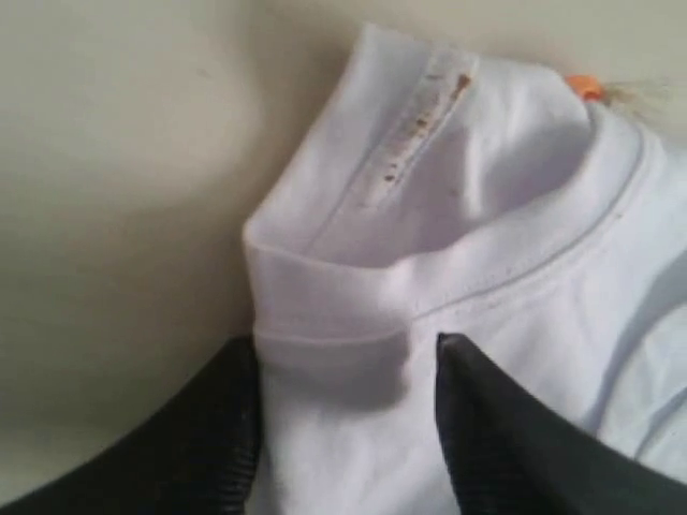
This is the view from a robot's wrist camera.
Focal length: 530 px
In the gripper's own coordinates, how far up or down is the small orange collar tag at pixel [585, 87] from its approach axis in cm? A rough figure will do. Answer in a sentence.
It's 6 centimetres up.

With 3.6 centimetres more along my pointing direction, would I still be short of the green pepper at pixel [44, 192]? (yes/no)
I can't tell, because I don't see any green pepper.

